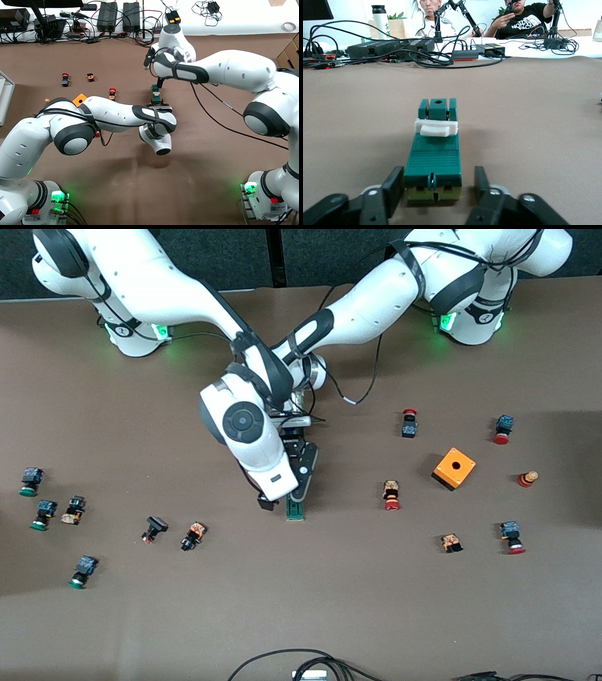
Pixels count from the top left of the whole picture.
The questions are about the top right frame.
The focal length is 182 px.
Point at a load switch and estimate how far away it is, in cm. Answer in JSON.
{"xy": [434, 157], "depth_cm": 14.6}
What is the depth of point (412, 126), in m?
0.25
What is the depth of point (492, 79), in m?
0.43
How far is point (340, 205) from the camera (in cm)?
9.9
